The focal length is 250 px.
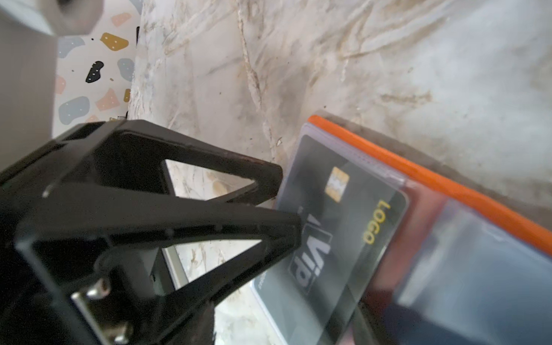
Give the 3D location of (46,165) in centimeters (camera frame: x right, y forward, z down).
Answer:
(-7.8, 8.9, -0.2)

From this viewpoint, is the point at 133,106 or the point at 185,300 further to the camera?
the point at 133,106

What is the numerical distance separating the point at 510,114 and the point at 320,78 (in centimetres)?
7.4

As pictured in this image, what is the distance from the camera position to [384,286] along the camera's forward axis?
3.36 inches

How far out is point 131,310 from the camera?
0.089 meters

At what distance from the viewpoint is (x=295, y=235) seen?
9.9 centimetres

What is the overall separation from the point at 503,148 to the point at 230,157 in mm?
104

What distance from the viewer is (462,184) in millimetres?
77

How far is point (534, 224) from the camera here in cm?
6.2

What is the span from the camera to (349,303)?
0.093 m

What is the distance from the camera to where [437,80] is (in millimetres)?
83

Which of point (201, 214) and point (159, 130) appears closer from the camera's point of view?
point (201, 214)

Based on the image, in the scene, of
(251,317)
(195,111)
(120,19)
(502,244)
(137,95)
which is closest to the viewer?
(502,244)

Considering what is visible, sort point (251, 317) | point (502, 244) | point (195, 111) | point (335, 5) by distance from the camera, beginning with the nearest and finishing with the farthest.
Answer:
point (502, 244) → point (335, 5) → point (251, 317) → point (195, 111)

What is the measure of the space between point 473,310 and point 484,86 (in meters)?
0.060

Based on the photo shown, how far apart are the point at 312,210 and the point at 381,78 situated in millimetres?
57

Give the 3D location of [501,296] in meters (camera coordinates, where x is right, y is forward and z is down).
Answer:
(0.058, 0.063, 0.030)

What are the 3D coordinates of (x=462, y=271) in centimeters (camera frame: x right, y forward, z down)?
(5.3, 6.9, 2.6)

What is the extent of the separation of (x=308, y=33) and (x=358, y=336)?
0.417 feet

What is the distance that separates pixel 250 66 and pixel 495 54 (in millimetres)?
130

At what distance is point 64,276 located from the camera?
6.7 centimetres

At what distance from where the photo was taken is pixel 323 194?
10.3 centimetres

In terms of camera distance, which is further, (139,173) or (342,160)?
(139,173)
